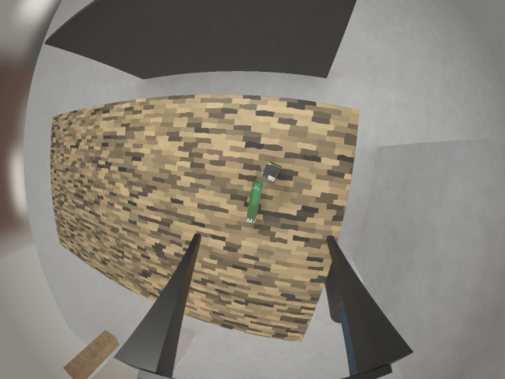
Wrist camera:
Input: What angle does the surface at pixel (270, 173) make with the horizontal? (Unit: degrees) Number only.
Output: 0
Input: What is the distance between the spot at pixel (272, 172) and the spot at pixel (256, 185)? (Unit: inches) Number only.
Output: 2.6
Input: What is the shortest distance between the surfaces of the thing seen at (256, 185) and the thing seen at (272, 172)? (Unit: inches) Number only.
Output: 0.9
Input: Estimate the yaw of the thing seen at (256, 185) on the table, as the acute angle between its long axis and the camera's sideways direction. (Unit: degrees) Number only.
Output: 80
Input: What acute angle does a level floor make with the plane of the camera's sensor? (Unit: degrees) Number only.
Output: 15
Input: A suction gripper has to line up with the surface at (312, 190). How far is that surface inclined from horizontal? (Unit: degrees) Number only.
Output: 0
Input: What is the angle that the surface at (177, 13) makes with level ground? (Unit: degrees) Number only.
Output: 90
